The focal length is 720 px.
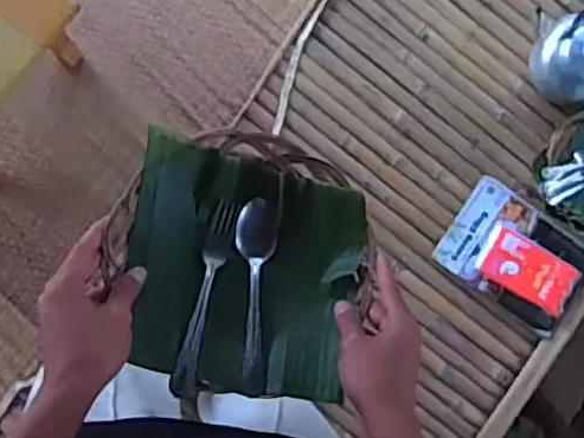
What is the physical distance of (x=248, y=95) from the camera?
1494mm

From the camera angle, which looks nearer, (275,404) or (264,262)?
(264,262)

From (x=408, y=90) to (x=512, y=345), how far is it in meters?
0.597

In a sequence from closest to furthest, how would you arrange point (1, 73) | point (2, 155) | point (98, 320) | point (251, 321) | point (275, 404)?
1. point (98, 320)
2. point (251, 321)
3. point (275, 404)
4. point (1, 73)
5. point (2, 155)

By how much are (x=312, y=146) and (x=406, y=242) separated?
287 mm

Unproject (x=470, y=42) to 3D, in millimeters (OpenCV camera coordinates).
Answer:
(397, -393, 1577)

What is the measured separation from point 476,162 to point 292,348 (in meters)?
1.026

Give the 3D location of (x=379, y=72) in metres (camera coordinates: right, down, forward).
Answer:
(0.190, -0.317, 1.545)

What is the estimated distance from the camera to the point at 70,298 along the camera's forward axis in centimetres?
56.9

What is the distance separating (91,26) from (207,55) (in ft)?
0.784

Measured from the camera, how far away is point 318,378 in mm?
641

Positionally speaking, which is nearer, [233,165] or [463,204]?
[233,165]

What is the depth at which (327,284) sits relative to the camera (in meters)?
0.675

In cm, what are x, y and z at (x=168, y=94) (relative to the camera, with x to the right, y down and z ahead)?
(-25.5, -25.9, 148.8)

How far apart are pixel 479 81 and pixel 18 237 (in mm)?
1037

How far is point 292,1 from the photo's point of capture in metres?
1.514

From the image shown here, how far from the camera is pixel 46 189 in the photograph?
1.491 meters

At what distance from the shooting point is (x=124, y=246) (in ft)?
2.092

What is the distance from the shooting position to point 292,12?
1.511 metres

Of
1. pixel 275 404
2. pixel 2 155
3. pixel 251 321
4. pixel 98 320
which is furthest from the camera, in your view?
pixel 2 155

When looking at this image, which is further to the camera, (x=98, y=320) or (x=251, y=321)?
(x=251, y=321)

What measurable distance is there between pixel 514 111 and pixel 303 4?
20.34 inches

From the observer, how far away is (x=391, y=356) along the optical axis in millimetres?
603
